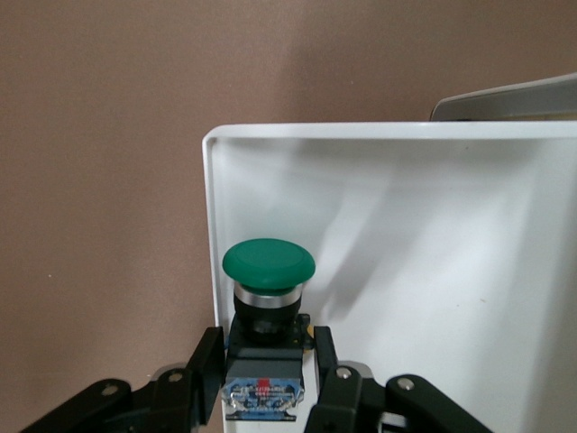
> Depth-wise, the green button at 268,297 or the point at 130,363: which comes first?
the green button at 268,297
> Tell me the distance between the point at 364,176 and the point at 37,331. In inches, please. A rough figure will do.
11 inches
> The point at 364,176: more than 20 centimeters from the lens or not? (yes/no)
no
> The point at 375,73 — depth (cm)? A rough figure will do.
22 centimeters
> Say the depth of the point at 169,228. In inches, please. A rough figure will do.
10 inches
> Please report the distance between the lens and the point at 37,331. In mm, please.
268 millimeters
